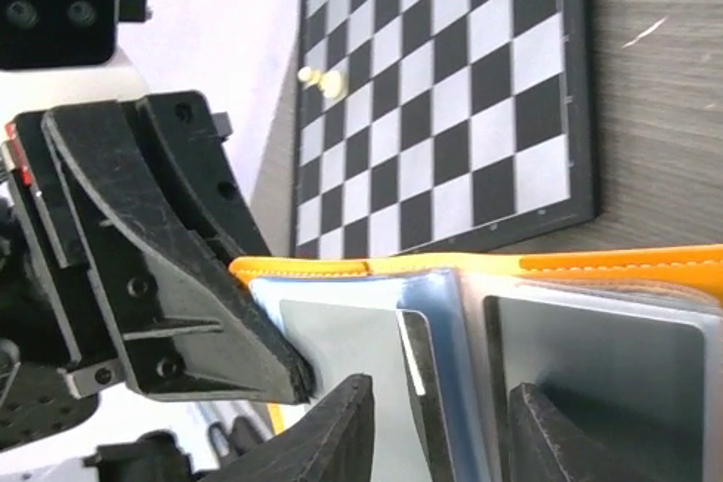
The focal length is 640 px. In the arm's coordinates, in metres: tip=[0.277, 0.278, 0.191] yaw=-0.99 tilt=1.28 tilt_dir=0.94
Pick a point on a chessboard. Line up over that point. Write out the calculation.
Chessboard: at (447, 141)
Where the gripper would land: (463, 391)
Gap right in the image ≈ -0.168 m
Gap up in the image ≈ 0.183 m
Image right, in the arm's axes = (cos(yaw), sin(yaw)) = (cos(-0.99), sin(-0.99)) = (0.549, -0.836)
Image up, in the arm's axes = (-sin(yaw), cos(yaw)) = (0.836, 0.549)
Move = gap right * image right + gap up * image up = -0.168 * (0.549, -0.836) + 0.183 * (0.836, 0.549) = (0.061, 0.241) m
Goal = tip + move = (0.277, 0.278) + (0.061, 0.241) = (0.338, 0.519) m
Length of the move = sqrt(0.061^2 + 0.241^2) = 0.249 m
Lined up before the move (within 0.02 m)? 0.249 >= 0.02, so no
